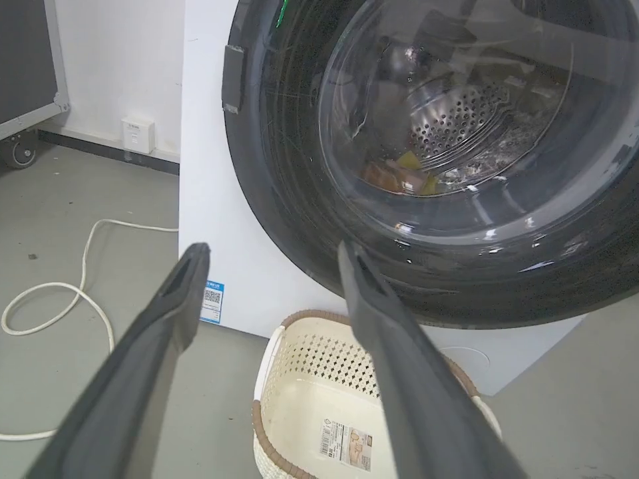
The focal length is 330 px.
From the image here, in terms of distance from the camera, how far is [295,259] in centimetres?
43.6

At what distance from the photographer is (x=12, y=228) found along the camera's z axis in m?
0.685

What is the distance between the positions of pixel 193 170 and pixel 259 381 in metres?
0.283

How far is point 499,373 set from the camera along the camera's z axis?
23.74 inches

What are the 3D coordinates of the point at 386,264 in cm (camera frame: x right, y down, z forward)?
(8.4, 3.2, 43.3)

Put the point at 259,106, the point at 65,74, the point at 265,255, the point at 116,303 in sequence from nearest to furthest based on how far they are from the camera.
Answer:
the point at 259,106
the point at 265,255
the point at 116,303
the point at 65,74

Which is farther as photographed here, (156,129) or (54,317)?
(156,129)

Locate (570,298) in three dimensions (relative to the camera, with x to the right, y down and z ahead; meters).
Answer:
(0.285, 0.067, 0.401)

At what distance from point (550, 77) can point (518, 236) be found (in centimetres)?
17.4

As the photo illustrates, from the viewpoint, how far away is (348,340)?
550mm

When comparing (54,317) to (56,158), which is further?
(56,158)

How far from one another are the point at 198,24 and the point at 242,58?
0.069 metres

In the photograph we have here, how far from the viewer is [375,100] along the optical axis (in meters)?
0.383

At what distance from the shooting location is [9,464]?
1.229ft

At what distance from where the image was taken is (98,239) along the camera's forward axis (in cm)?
73.0

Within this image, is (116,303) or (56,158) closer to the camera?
(116,303)

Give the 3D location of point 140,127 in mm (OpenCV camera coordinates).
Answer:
(-555, -349, 940)

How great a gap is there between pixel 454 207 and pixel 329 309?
0.243 m

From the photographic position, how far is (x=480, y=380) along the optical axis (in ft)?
2.032

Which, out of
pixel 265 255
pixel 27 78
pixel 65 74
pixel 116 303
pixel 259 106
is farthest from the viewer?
pixel 65 74

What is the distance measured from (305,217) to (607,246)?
1.085 ft

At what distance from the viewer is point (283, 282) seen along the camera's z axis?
0.520 m

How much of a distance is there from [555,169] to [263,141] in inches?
13.11
